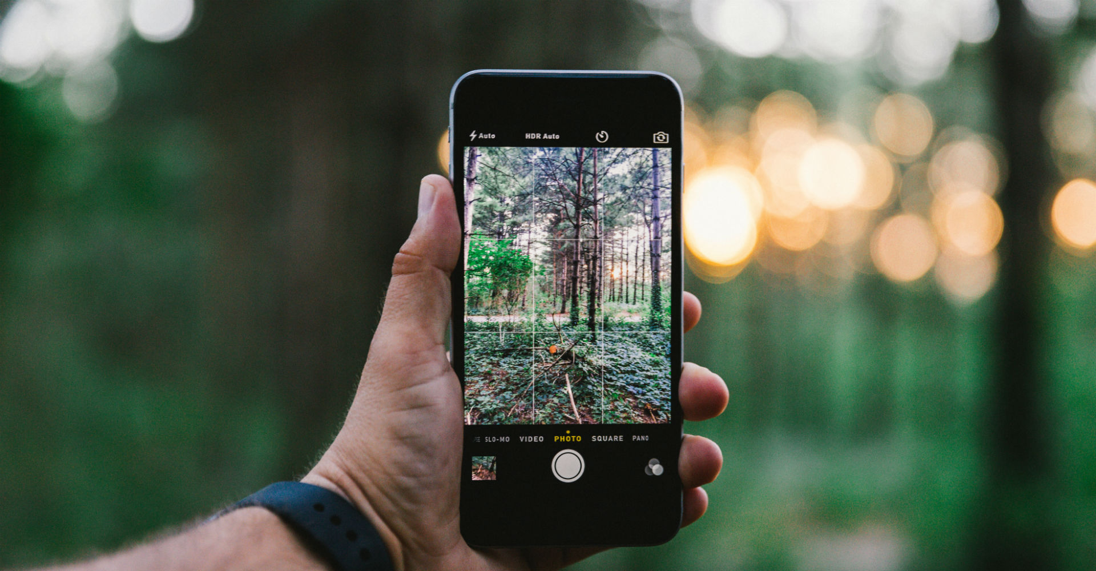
Question: Grasp planning: width of the smartphone @ x=568, y=307? Answer in a sentence.
Answer: The true width of the smartphone @ x=568, y=307 is 6.7 centimetres.

Question: Say the depth of the smartphone @ x=568, y=307. Answer in a sentence.
Answer: The smartphone @ x=568, y=307 is at a depth of 20.1 centimetres.

Question: So how long's the smartphone @ x=568, y=307? Answer in a sentence.
Answer: The actual length of the smartphone @ x=568, y=307 is close to 13.8 centimetres.

